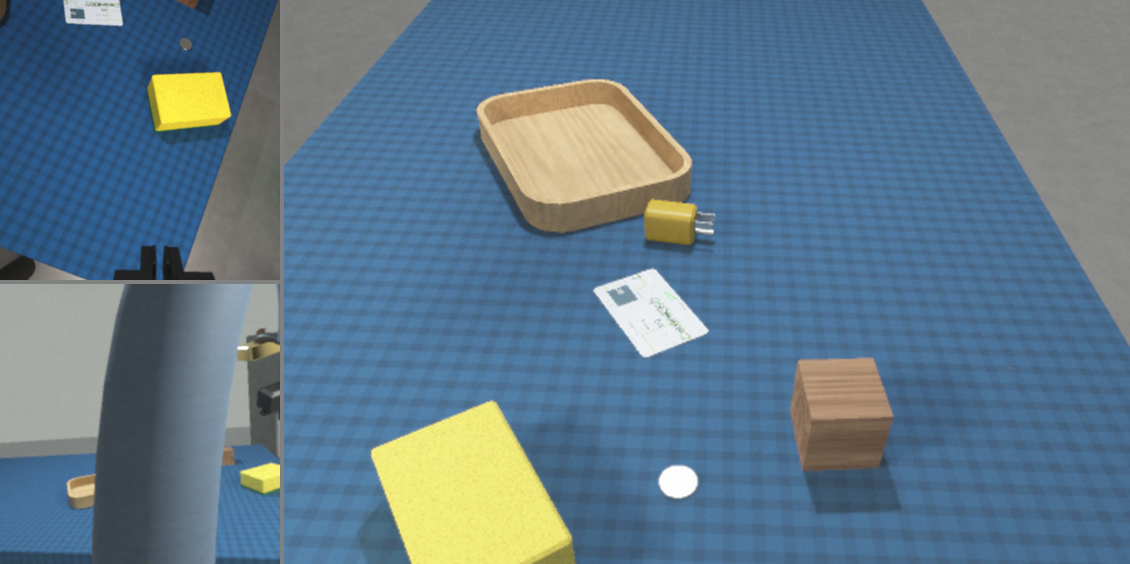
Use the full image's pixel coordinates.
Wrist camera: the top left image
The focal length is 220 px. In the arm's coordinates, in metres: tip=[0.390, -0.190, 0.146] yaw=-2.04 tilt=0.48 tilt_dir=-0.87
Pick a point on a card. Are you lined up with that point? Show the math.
Card: at (92, 9)
Going straight down, the gripper lands at: (124, 228)
Gap right in the picture ≈ -0.068 m
Gap up in the picture ≈ 0.329 m
Picture right, in the arm's axes = (cos(yaw), sin(yaw)) = (cos(-2.04), sin(-2.04)) = (-0.452, -0.892)
Picture up, in the arm's axes = (-sin(yaw), cos(yaw)) = (0.892, -0.452)
Move = gap right × picture right + gap up × picture up = -0.068 × (-0.452, -0.892) + 0.329 × (0.892, -0.452) = (0.324, -0.088) m
New position = tip + move = (0.390, -0.190) + (0.324, -0.088) = (0.714, -0.278) m
Length of the move = √(0.324² + (-0.088)²) = 0.336 m
Lined up (within 0.02 m)? 0.336 ≥ 0.02, so no
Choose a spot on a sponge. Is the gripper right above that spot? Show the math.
Sponge: at (187, 100)
Going straight down, the gripper lands at: (124, 228)
Gap right in the picture ≈ 0.074 m
Gap up in the picture ≈ 0.177 m
Picture right, in the arm's axes = (cos(yaw), sin(yaw)) = (cos(-2.04), sin(-2.04)) = (-0.452, -0.892)
Picture up, in the arm's axes = (-sin(yaw), cos(yaw)) = (0.892, -0.452)
Move = gap right × picture right + gap up × picture up = 0.074 × (-0.452, -0.892) + 0.177 × (0.892, -0.452) = (0.124, -0.146) m
New position = tip + move = (0.390, -0.190) + (0.124, -0.146) = (0.514, -0.336) m
Length of the move = √(0.124² + (-0.146)²) = 0.192 m
Lined up (within 0.02 m)? 0.192 ≥ 0.02, so no
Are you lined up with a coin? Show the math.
Coin: at (185, 44)
Going straight down, the gripper lands at: (124, 228)
Gap right in the picture ≈ 0.086 m
Gap up in the picture ≈ 0.300 m
Picture right, in the arm's axes = (cos(yaw), sin(yaw)) = (cos(-2.04), sin(-2.04)) = (-0.452, -0.892)
Picture up, in the arm's axes = (-sin(yaw), cos(yaw)) = (0.892, -0.452)
Move = gap right × picture right + gap up × picture up = 0.086 × (-0.452, -0.892) + 0.300 × (0.892, -0.452) = (0.229, -0.212) m
New position = tip + move = (0.390, -0.190) + (0.229, -0.212) = (0.619, -0.402) m
Length of the move = √(0.229² + (-0.212)²) = 0.312 m
Lined up (within 0.02 m)? 0.312 ≥ 0.02, so no
